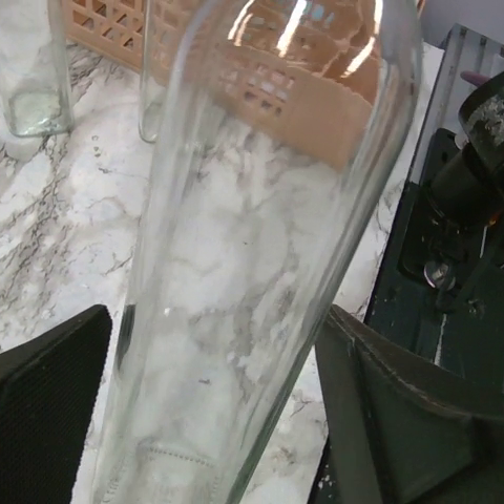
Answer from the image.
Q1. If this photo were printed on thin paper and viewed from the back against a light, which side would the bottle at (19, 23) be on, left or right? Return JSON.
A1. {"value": "right"}

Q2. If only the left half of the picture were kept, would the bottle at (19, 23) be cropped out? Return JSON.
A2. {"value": "no"}

